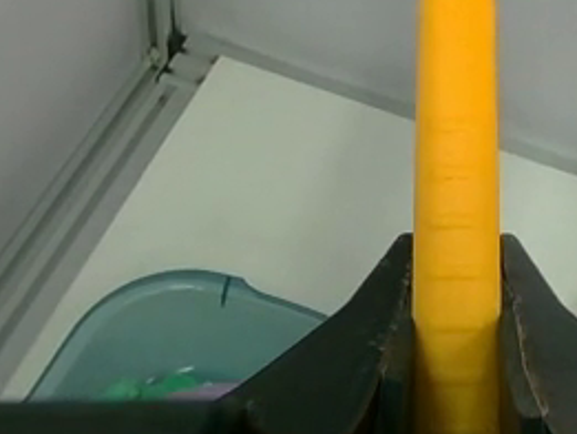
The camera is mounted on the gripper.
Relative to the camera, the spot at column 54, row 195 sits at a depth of 0.793 meters.
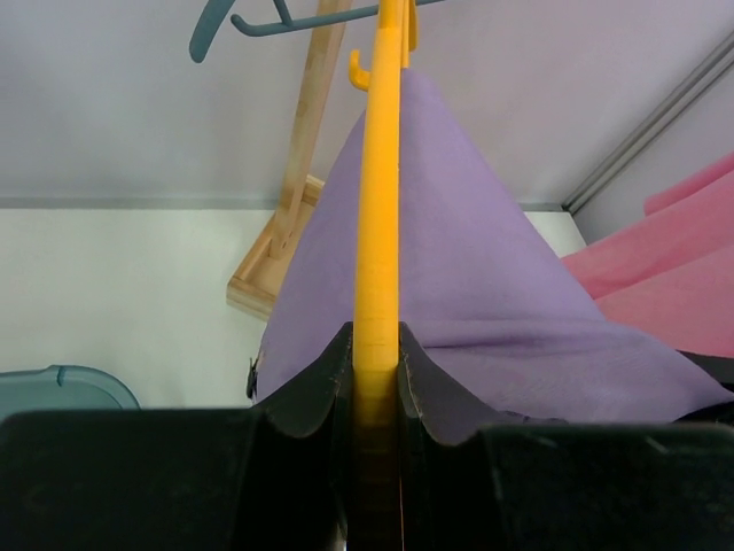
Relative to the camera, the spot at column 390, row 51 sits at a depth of 0.146 meters.
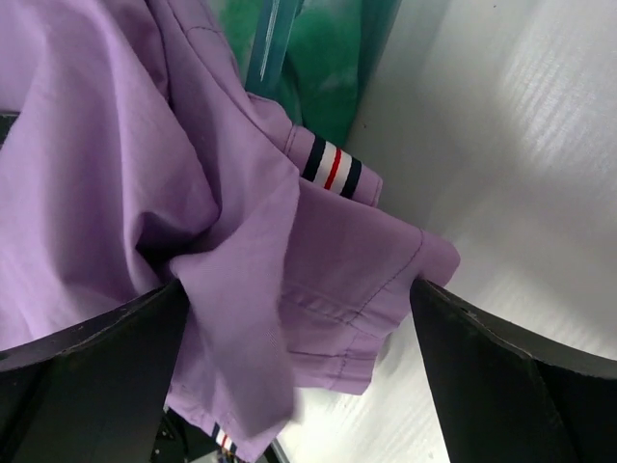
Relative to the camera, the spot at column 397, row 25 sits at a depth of 0.185 meters.
